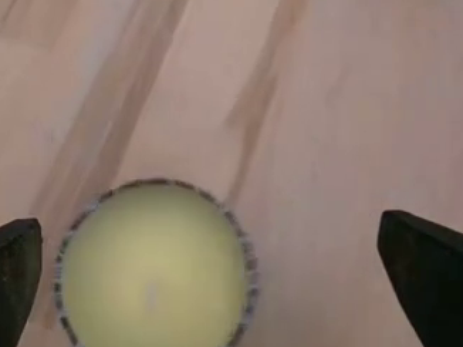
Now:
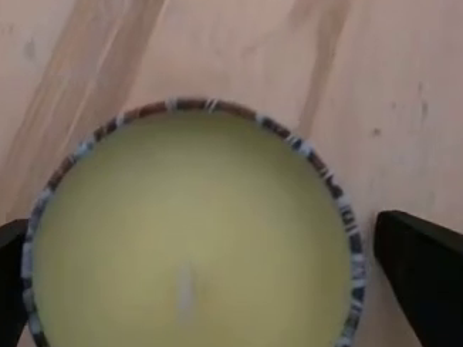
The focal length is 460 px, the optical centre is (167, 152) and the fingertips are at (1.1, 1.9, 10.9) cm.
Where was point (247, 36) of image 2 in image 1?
[198, 134]
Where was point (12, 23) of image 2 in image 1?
[37, 118]
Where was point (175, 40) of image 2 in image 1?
[149, 136]
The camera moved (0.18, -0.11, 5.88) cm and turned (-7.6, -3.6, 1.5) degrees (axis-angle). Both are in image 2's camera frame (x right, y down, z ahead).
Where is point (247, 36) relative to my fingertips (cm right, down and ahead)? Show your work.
Same point in image 1: (198, 134)
Lens distortion: small
With the camera's turn undone = (198, 134) rotated by (7.6, 3.6, -1.5) degrees = (227, 71)
Parallax in y = 71 - 36 = 35 px
Pixels from centre = 71 - 152 = -81 px
Depth = (focal length × move down - pixels from centre × move ahead) / parallax = (460 × (-0.11) - (-81) × 5.88) / 35 = (-50.6 - (-476.28)) / 35 = 425.68 / 35 = 12.2 cm
Right of the camera = (x - centre x) × depth / focal length = (247 - 167) × 12.2 / 460 = 2.1 cm
Down from the camera = (y - centre y) × depth / focal length = (36 - 152) × 12.2 / 460 = -3.1 cm
From the fingertips = (right, down, depth) - fingertips = (2.1, -3.1, 12.2) - (1.1, 1.9, 10.9) = (1.0, -5.0, 1.3) cm
Between the fingers? no
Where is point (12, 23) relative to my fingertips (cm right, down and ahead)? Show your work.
Same point in image 1: (37, 118)
Lens distortion: small
With the camera's turn undone = (37, 118) rotated by (7.6, 3.6, -1.5) degrees = (64, 60)
Parallax in x = 64 - 12 = 52 px
Pixels from centre = 64 - 167 = -103 px
Depth = (focal length × move right - pixels from centre × move ahead) / parallax = (460 × 0.18 - (-103) × 5.88) / 52 = (82.8 - (-605.64)) / 52 = 688.44 / 52 = 13.2 cm
Right of the camera = (x - centre x) × depth / focal length = (12 - 167) × 13.2 / 460 = -4.4 cm
Down from the camera = (y - centre y) × depth / focal length = (23 - 152) × 13.2 / 460 = -3.7 cm
From the fingertips = (right, down, depth) - fingertips = (-4.4, -3.7, 13.2) - (1.1, 1.9, 10.9) = (-5.5, -5.6, 2.3) cm
Between the fingers? no
